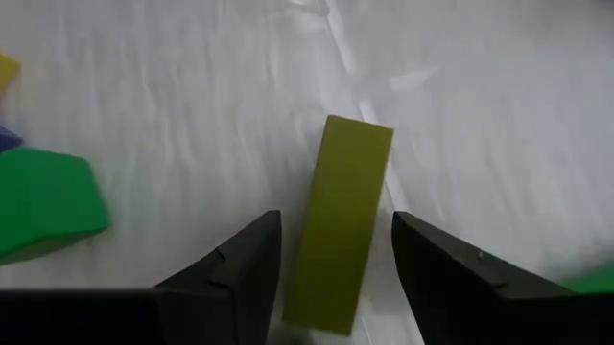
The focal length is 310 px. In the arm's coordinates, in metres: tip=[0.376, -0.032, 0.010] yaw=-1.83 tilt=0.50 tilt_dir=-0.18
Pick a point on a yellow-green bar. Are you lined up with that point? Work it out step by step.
Yellow-green bar: at (341, 225)
Going straight down, the gripper lands at: (337, 225)
Error right in the picture ≈ 0.001 m
Error up in the picture ≈ 0.000 m
Picture right, in the arm's axes = (cos(yaw), sin(yaw)) = (cos(-1.83), sin(-1.83)) = (-0.256, -0.967)
Picture up, in the arm's axes = (-sin(yaw), cos(yaw)) = (0.967, -0.256)
Move = error right × picture right + error up × picture up = 0.001 × (-0.256, -0.967) + 0.000 × (0.967, -0.256) = (0.000, -0.001) m
New position = tip + move = (0.376, -0.032) + (0.000, -0.001) = (0.376, -0.033) m
Distance to move = √(0.000² + (-0.001)²) = 0.001 m
Lined up (within 0.02 m)? 0.001 < 0.02, so yes
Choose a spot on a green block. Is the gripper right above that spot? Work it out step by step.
Green block: at (48, 206)
Going straight down, the gripper lands at: (337, 225)
Error right in the picture ≈ -0.094 m
Error up in the picture ≈ 0.006 m
Picture right, in the arm's axes = (cos(yaw), sin(yaw)) = (cos(-1.83), sin(-1.83)) = (-0.256, -0.967)
Picture up, in the arm's axes = (-sin(yaw), cos(yaw)) = (0.967, -0.256)
Move = error right × picture right + error up × picture up = -0.094 × (-0.256, -0.967) + 0.006 × (0.967, -0.256) = (0.030, 0.089) m
New position = tip + move = (0.376, -0.032) + (0.030, 0.089) = (0.406, 0.057) m
Distance to move = √(0.030² + 0.089²) = 0.094 m
Lined up (within 0.02 m)? 0.094 ≥ 0.02, so no
